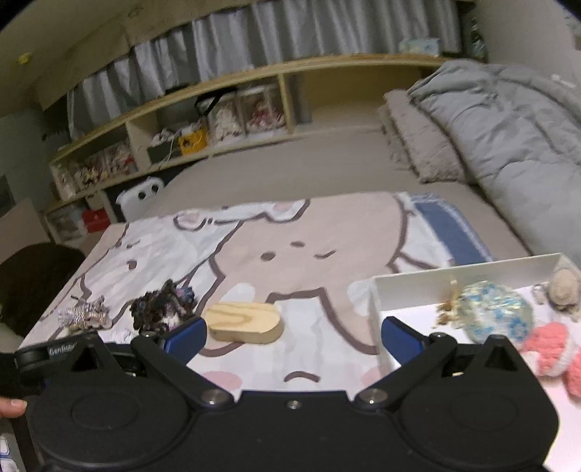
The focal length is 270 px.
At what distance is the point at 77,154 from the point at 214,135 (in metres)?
0.948

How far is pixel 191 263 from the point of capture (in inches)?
16.93

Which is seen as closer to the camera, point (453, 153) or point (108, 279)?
point (108, 279)

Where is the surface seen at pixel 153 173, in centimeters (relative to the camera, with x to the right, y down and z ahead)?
(-66.2, -36.3, 107.5)

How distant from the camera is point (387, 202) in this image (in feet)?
1.523

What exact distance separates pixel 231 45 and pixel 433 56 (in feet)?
2.947

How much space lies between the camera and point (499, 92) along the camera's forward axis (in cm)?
48.0

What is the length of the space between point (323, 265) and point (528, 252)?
36.1 cm

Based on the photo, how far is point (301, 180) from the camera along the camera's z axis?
663 millimetres

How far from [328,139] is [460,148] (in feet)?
1.637

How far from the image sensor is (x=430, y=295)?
0.885 ft

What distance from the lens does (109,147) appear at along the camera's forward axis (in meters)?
1.112

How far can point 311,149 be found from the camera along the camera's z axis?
85.0 centimetres

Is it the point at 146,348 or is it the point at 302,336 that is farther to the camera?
the point at 302,336

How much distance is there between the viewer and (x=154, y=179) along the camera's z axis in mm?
1024

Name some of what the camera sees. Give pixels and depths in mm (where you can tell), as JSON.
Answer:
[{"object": "white box", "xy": [378, 327]}, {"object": "wooden block", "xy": [248, 322], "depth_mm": 291}]

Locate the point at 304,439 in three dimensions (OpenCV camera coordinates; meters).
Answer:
(0.001, 0.036, 0.043)

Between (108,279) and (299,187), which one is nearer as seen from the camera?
(108,279)
